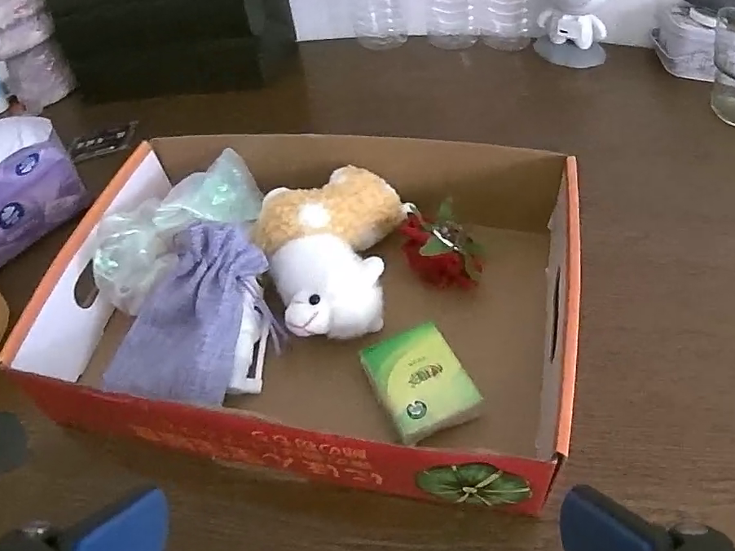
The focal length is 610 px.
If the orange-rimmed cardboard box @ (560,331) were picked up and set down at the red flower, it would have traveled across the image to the left.
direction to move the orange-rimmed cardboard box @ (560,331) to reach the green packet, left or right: left
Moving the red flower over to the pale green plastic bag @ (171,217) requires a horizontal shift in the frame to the left.
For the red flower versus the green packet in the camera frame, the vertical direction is up.
